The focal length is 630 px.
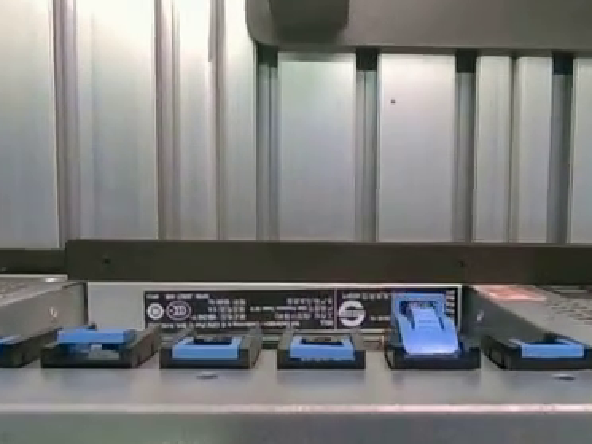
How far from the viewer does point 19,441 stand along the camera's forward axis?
8.8 cm

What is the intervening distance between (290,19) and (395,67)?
0.147 ft

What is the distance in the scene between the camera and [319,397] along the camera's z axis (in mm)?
90

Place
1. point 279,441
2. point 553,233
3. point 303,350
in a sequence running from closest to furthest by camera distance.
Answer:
point 279,441, point 303,350, point 553,233

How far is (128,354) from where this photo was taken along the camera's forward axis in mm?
109

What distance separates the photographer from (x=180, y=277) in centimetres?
24.2

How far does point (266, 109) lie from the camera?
0.841 feet

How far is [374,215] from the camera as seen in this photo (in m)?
0.252

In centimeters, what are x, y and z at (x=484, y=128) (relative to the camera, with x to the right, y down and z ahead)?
(7.6, -3.8, 25.1)

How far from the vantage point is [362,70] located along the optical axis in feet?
0.833

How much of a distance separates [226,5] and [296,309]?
0.399 ft

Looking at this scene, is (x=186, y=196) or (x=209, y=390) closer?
(x=209, y=390)

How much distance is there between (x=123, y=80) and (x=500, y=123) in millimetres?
151

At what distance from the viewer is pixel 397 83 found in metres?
0.253

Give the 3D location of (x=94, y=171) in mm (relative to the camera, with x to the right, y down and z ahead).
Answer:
(-79, -20, 258)

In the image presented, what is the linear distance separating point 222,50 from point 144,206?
69 millimetres

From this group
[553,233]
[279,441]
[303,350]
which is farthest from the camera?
[553,233]

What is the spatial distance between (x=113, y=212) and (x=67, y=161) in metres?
0.027

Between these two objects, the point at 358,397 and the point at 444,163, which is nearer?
the point at 358,397

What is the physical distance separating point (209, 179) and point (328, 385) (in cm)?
16.9

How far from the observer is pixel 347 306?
0.779 feet

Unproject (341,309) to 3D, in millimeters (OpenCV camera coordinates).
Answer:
(17, 33, 237)

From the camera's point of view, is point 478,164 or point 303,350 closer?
point 303,350
